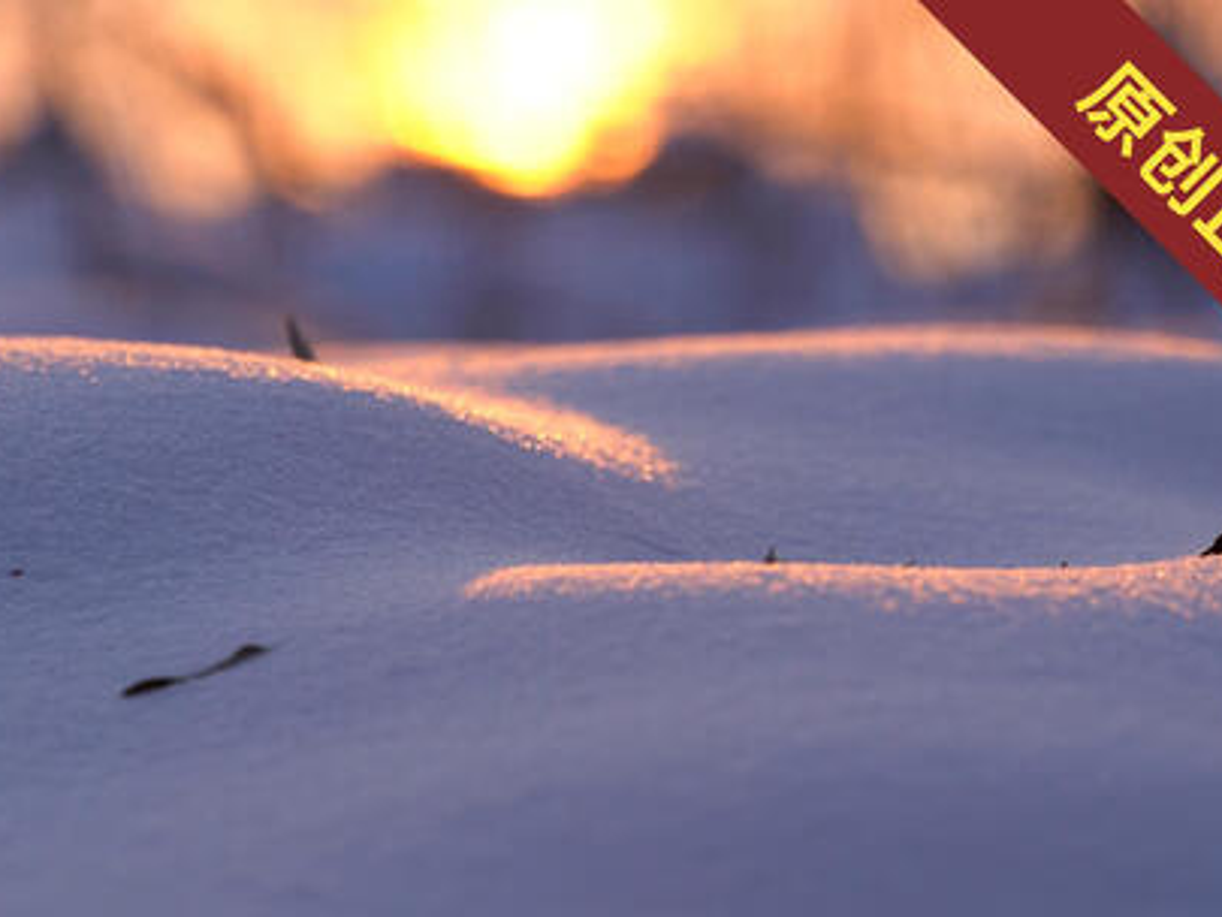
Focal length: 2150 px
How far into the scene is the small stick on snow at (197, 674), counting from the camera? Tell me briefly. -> The z-distance from the camera to the small stick on snow at (197, 674) is 59.0 cm.
